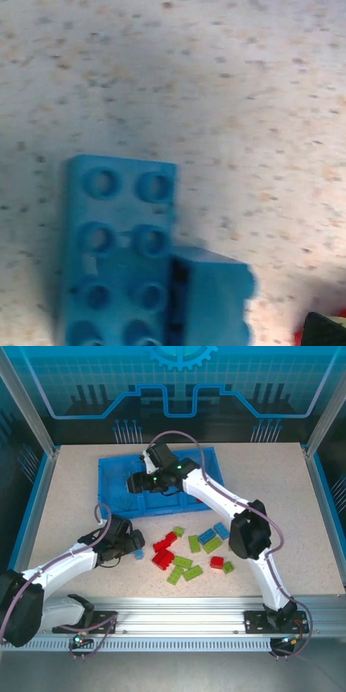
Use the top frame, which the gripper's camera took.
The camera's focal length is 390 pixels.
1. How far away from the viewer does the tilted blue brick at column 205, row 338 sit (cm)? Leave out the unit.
11.0
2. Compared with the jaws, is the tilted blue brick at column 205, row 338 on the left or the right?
right
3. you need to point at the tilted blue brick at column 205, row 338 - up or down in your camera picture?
down
